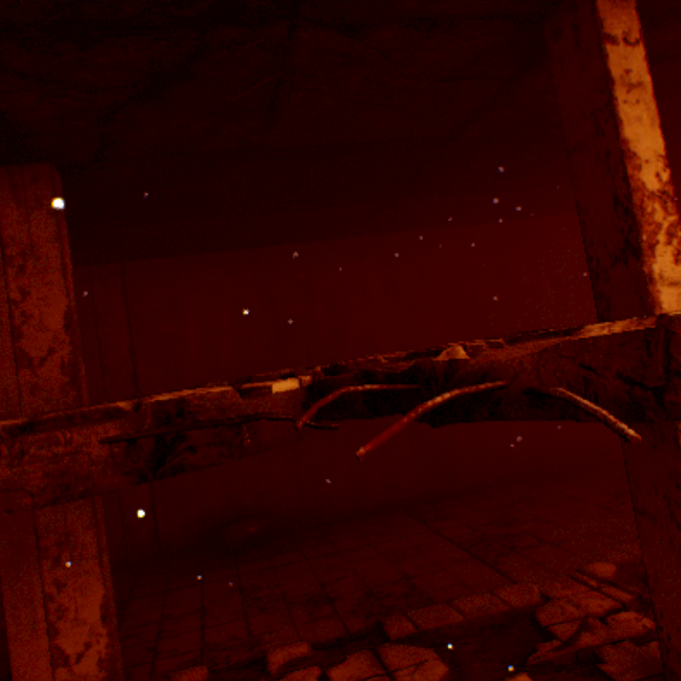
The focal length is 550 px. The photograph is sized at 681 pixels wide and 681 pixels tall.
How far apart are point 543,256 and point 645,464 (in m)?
9.23

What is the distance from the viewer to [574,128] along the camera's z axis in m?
4.61

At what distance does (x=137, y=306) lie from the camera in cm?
1063

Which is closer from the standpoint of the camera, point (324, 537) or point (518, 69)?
point (518, 69)

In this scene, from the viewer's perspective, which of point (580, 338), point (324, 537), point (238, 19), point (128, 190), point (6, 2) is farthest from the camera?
point (324, 537)

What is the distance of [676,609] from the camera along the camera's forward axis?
14.3 ft

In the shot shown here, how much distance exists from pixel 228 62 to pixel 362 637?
6050mm

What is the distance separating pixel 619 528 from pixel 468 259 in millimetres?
6224

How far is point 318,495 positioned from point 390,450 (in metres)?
1.77

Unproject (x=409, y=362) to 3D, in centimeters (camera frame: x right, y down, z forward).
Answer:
(40, 13, 325)

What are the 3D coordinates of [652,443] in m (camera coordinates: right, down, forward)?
(2.37, 0.79, 4.33)

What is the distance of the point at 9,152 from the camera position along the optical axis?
5.38 m

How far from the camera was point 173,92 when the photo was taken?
486 cm

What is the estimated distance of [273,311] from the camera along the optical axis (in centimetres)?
1128

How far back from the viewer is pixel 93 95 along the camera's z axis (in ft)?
15.2

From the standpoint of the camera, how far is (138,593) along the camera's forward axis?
335 inches

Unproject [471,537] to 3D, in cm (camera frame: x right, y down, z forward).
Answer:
(207, 313, 896)

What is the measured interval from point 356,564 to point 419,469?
144 inches

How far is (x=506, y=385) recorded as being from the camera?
89.3 inches

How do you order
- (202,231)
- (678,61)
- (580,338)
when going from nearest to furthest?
(580,338)
(678,61)
(202,231)

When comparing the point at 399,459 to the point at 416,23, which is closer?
the point at 416,23

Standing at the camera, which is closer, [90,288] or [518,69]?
[518,69]

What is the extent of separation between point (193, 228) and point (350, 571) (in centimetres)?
596
